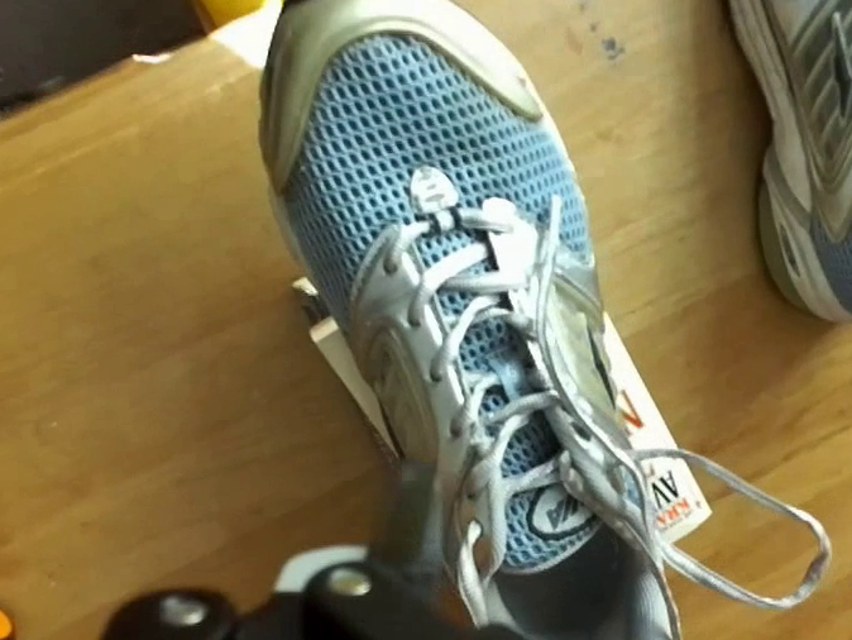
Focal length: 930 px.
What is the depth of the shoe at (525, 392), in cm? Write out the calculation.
Real size ≈ 23.2 cm
Endpoints: (280, 14), (676, 625)
Apparent size = sqrt((676 - 280)^2 + (625 - 14)^2) = 728 px
Depth = focal length * real size / apparent size = 930 * 23.2 / 728 = 29.6 cm
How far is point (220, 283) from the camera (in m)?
0.378
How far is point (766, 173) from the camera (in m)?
0.418
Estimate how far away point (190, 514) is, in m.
0.411
